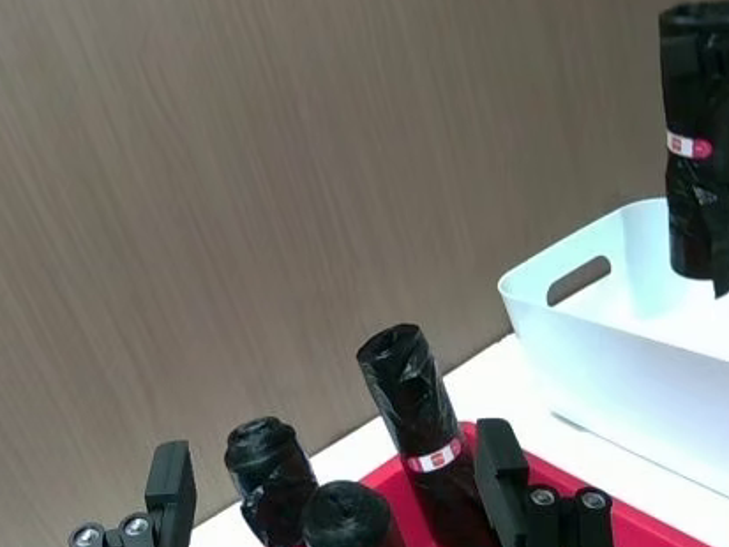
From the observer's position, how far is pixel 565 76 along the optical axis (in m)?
0.703

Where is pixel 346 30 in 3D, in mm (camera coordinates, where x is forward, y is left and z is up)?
(570, 15, 203)

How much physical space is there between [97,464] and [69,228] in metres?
0.184

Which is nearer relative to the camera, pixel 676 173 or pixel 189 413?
pixel 676 173

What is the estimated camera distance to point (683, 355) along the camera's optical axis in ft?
1.414

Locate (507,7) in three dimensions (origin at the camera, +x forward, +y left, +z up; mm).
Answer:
(652, -134, 251)

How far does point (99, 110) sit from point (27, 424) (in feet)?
0.770

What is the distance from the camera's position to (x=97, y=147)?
1.589 ft

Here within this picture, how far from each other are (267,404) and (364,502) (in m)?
0.309

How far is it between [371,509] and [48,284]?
310 mm

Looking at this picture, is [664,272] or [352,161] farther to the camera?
[664,272]

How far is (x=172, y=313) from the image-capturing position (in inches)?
21.10

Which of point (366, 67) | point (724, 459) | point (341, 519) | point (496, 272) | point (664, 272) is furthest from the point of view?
point (496, 272)

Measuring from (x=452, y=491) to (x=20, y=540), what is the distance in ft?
1.063

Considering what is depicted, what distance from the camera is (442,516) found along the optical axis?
1.423 ft

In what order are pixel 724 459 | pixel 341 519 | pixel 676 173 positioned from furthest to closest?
1. pixel 724 459
2. pixel 676 173
3. pixel 341 519

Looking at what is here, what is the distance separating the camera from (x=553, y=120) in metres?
0.705

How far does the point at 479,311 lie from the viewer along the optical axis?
701mm

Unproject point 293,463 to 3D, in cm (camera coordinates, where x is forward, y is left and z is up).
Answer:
(37.6, 3.8, -10.1)

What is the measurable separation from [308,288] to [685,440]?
298 mm

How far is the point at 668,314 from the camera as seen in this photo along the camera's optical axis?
25.60 inches

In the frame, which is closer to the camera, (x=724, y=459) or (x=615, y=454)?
(x=724, y=459)

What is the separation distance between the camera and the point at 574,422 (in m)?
0.563
